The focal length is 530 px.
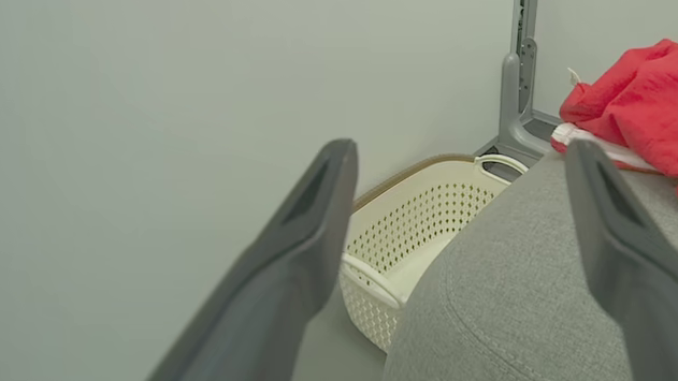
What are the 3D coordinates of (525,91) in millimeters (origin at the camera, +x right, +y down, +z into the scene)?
(397, -209, 1059)

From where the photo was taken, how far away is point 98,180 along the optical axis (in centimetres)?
51.1

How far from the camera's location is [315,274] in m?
0.086

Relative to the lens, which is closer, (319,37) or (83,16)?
(83,16)

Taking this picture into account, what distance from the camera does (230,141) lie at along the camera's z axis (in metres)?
0.584

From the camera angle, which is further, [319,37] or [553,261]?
[319,37]

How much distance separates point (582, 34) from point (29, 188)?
35.35 inches

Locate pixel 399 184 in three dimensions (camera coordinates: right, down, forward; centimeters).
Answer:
(9.3, -1.0, 80.5)

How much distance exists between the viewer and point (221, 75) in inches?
21.56

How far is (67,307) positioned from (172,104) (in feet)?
0.683

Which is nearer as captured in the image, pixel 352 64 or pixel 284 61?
pixel 284 61

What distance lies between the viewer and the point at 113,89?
485 mm

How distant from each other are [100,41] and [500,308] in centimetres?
38.2

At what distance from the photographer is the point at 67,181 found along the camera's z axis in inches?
19.45

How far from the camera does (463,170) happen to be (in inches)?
32.67

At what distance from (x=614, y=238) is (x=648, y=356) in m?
0.017

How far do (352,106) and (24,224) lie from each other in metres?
0.368

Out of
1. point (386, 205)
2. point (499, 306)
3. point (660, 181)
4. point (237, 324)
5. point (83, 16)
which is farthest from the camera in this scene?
point (386, 205)

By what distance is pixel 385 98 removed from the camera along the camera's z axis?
73.0cm

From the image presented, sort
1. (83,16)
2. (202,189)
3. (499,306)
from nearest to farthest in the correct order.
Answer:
(499,306) → (83,16) → (202,189)

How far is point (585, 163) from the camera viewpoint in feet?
0.299

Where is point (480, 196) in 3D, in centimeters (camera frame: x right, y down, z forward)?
(23.1, 1.2, 83.7)

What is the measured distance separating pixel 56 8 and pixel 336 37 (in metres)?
0.293
